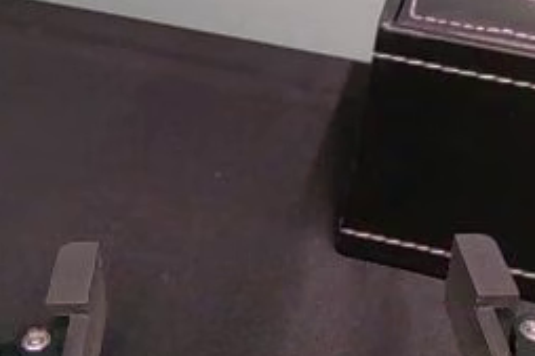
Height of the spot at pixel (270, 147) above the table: 0.0 cm
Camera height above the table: 21.1 cm
